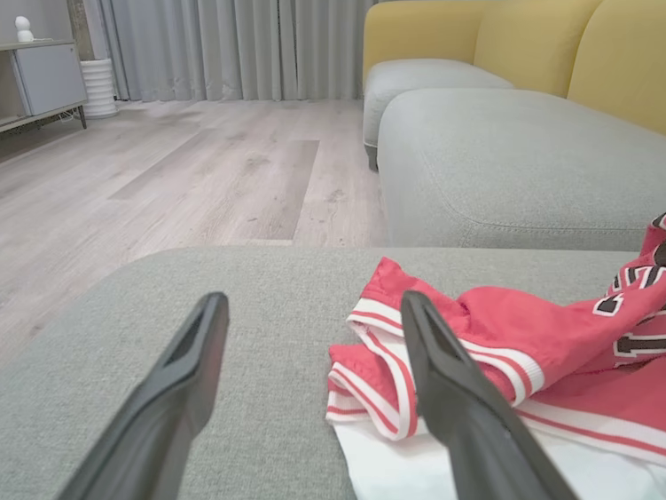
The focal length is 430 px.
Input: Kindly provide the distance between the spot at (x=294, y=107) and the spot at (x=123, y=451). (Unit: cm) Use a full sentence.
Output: A straight line from the spot at (x=294, y=107) to the spot at (x=123, y=451) would be 326.8 cm long.
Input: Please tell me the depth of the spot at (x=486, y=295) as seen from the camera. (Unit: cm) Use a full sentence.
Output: From the viewpoint of this photo, the spot at (x=486, y=295) is 24.7 cm away.
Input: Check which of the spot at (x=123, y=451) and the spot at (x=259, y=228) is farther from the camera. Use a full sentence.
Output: Between the spot at (x=123, y=451) and the spot at (x=259, y=228), the one lying at greater depth is the spot at (x=259, y=228).
